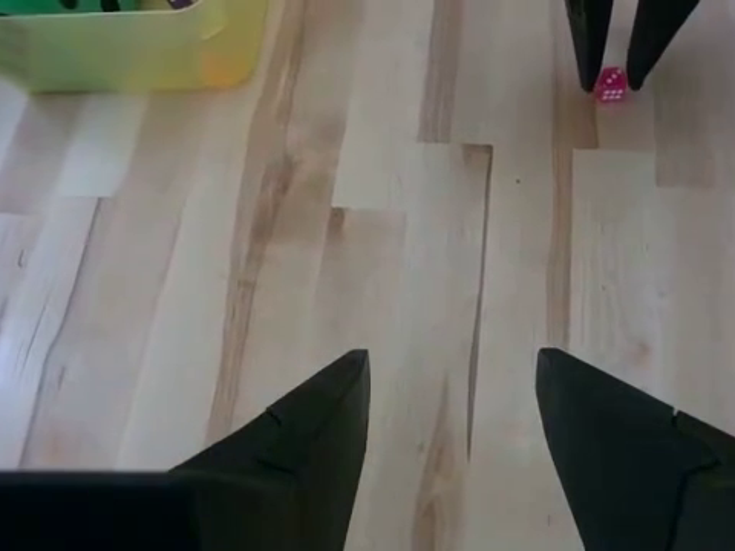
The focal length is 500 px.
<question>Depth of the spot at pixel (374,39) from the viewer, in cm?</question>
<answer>31.2</answer>
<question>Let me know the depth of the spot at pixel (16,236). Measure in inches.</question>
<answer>12.3</answer>
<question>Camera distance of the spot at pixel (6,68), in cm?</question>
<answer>31.9</answer>
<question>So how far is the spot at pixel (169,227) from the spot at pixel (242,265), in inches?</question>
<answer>2.1</answer>
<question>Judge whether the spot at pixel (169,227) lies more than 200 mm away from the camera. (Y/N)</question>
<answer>Y</answer>
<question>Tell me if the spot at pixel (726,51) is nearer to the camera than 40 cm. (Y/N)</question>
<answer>Y</answer>
